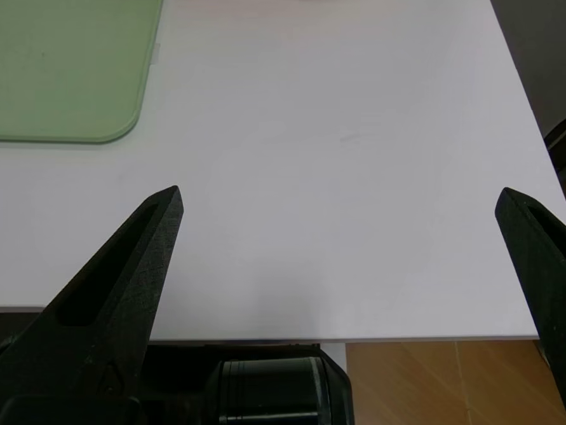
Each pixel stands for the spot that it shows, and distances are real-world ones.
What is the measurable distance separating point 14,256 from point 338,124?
11.78 inches

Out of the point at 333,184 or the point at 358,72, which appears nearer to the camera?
the point at 333,184

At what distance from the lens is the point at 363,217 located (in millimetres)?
358

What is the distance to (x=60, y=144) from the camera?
0.375 m

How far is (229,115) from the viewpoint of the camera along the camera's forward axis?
40.2 centimetres

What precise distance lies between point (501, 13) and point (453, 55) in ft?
1.338

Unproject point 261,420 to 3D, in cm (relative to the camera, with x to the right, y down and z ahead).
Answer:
(-1.2, 11.4, 22.3)

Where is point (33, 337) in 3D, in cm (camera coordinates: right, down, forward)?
(-4.3, 2.1, 7.2)

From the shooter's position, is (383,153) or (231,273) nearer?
(231,273)

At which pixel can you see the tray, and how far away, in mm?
(19, 65), 413 mm

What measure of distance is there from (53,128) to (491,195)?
407 millimetres

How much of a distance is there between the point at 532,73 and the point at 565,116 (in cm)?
16.1

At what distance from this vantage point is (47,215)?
0.341 m

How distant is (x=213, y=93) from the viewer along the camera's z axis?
0.414 meters

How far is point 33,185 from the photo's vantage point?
1.160ft

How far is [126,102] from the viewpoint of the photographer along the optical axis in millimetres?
400

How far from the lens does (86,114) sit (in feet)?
1.282

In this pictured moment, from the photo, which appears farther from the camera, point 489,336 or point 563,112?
point 563,112
